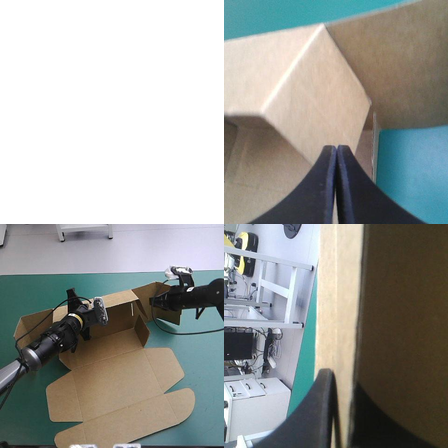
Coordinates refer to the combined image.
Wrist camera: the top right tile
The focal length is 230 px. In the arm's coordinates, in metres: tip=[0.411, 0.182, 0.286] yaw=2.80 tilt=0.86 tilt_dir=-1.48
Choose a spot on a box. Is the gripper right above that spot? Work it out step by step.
Box: pixel (307, 93)
Going straight down, the gripper lands at: (402, 185)
Error right in the picture: about -0.042 m
Error up in the picture: about 0.061 m
Picture right, in the arm's axes = (cos(yaw), sin(yaw)) = (cos(2.80), sin(2.80)) = (-0.942, 0.335)
Picture up, in the arm's axes = (-sin(yaw), cos(yaw)) = (-0.335, -0.942)
Move = error right * picture right + error up * picture up = -0.042 * (-0.942, 0.335) + 0.061 * (-0.335, -0.942) = (0.019, -0.072) m
New position = tip + move = (0.411, 0.182) + (0.019, -0.072) = (0.430, 0.110) m
Length of the move = sqrt(0.019^2 + (-0.072)^2) = 0.074 m
Lined up (within 0.02 m)? 0.074 >= 0.02, so no
